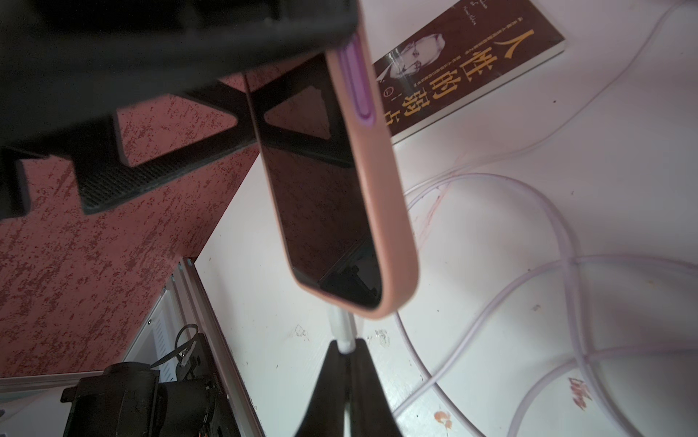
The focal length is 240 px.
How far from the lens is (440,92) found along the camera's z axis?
285 mm

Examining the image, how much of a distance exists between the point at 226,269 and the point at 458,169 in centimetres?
40.3

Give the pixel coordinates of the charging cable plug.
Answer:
(341, 324)

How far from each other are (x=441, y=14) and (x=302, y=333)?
42.8cm

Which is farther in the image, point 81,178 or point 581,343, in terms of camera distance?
point 581,343

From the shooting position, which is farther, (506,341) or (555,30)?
(555,30)

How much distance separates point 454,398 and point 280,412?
0.635 feet

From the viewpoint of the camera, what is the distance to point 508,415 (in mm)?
172

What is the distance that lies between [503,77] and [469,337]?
0.238 metres

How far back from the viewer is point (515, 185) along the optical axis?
218 mm

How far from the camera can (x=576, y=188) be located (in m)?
0.193

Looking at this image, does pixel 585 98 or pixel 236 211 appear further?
pixel 236 211

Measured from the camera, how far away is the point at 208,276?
1.539 feet

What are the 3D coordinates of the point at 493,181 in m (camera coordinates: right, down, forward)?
(0.140, -0.030, 0.231)

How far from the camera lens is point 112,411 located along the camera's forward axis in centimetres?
23.8

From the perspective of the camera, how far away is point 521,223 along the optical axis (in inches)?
8.12

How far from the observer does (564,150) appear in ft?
0.677

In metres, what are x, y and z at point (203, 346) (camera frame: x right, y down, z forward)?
(-0.224, 0.193, 0.388)
